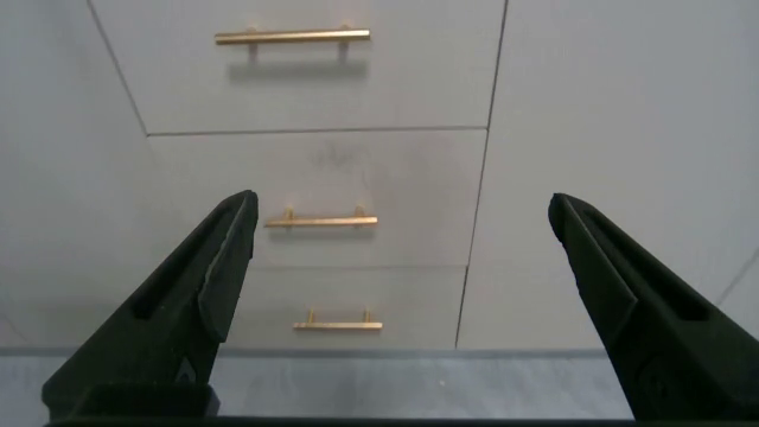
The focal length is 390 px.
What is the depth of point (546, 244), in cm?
61.3
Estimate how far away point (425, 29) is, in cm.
40.2
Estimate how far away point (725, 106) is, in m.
0.472
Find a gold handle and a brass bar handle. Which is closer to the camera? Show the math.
Gold handle: at (368, 325), depth ≈ 70.5 cm
Brass bar handle: at (346, 34), depth ≈ 39.1 cm
Comparison: 39.1 < 70.5
Closer to the camera: brass bar handle
